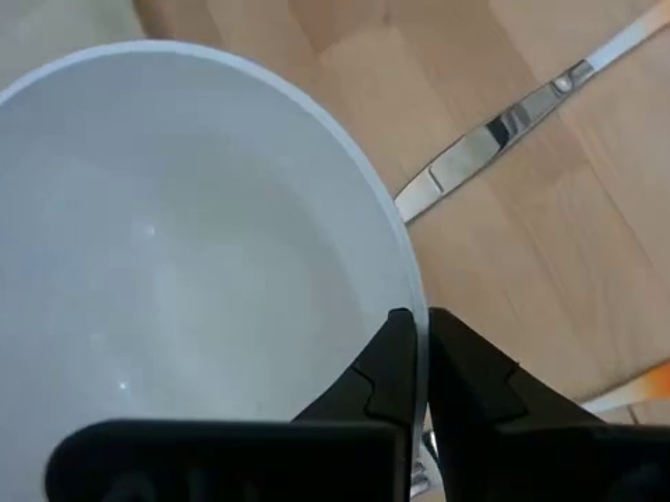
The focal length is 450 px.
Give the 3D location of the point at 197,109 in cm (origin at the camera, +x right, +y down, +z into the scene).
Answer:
(-3.8, -4.0, 12.9)

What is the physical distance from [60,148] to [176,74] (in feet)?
0.147

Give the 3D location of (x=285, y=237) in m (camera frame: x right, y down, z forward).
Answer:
(-0.015, -0.004, 0.145)

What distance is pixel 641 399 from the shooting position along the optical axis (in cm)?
19.5

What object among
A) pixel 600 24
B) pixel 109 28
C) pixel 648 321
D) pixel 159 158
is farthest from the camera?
pixel 109 28

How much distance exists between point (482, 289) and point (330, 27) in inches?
6.74

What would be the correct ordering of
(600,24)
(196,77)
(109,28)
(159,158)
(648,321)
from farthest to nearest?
(109,28) → (600,24) → (648,321) → (159,158) → (196,77)

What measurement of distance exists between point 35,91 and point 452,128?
181 mm

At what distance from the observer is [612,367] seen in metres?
0.201

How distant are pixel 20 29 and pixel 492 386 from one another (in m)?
0.393

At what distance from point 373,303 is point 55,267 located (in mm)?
103

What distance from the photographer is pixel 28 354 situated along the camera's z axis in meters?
0.146

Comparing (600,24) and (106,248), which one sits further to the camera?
(600,24)

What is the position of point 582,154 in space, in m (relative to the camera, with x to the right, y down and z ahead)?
(0.122, -0.048, 0.215)

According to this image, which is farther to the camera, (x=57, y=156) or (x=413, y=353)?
(x=57, y=156)

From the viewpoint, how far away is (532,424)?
55 millimetres

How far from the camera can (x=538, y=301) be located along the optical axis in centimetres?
21.3

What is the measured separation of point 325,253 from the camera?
13.9 cm

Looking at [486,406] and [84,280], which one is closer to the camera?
[486,406]

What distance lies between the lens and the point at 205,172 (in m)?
0.143

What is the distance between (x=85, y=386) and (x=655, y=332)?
0.233 meters

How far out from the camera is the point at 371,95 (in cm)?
24.9

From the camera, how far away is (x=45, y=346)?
0.488ft
